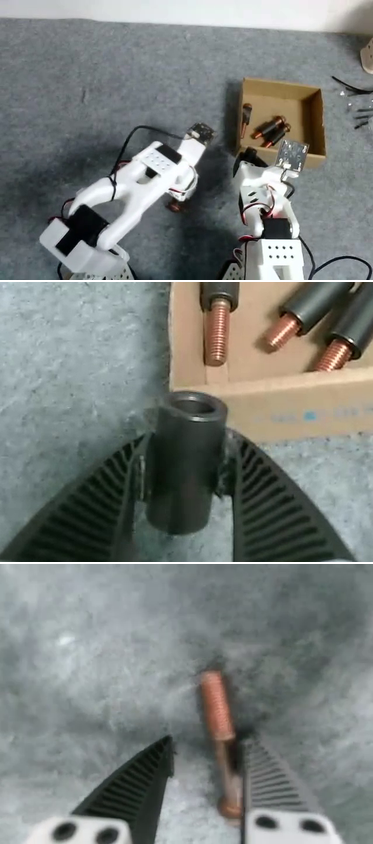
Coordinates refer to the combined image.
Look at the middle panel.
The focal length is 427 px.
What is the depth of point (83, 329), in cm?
23.1
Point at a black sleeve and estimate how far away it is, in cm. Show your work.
Position in the image: (186, 461)
Endpoints: (163, 531), (203, 393)
Span in pixels = √((203 − 163)² + (531 − 393)²) = 144 px
True span ≈ 4.0 cm
Depth = focal length × true span ÷ span in pixels = 427 × 4.0 ÷ 144 = 11.9 cm
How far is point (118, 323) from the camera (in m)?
0.226
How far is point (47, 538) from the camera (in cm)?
8.2
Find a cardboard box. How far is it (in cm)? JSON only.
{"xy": [339, 401], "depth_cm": 14.1}
